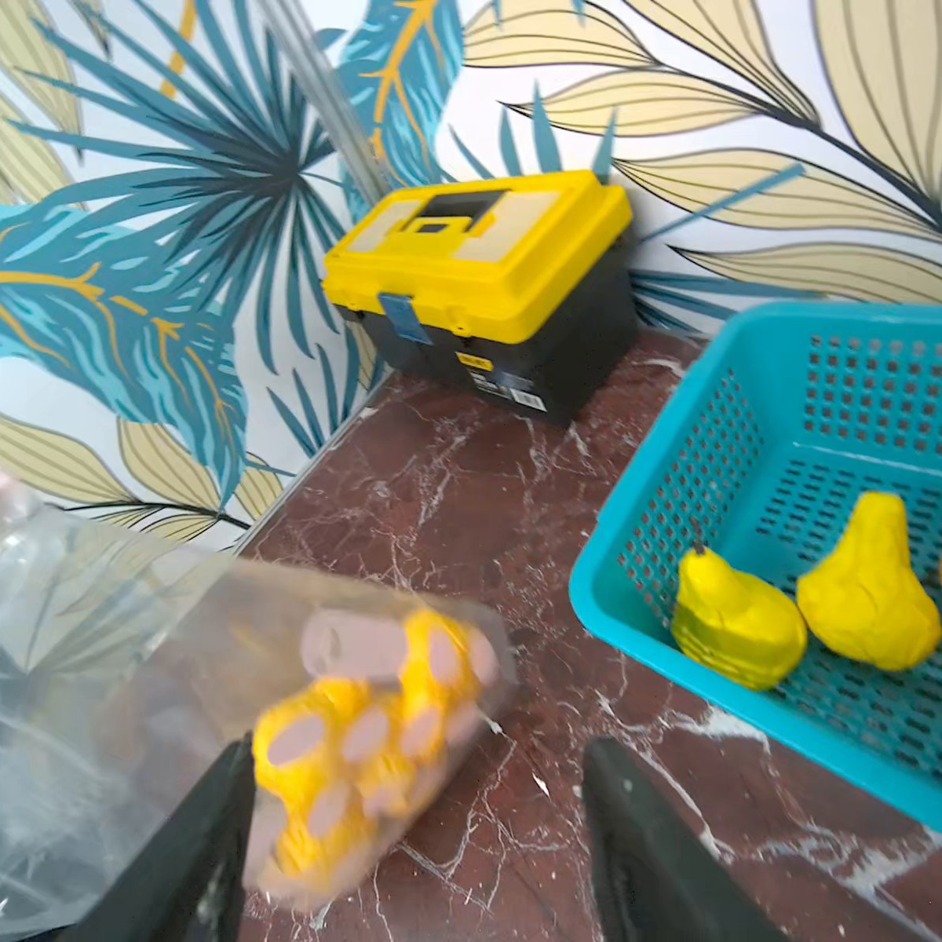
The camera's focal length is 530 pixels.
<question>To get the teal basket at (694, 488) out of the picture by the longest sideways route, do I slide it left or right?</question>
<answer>Left</answer>
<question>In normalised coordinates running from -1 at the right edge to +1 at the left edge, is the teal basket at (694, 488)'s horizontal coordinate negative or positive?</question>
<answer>Negative</answer>
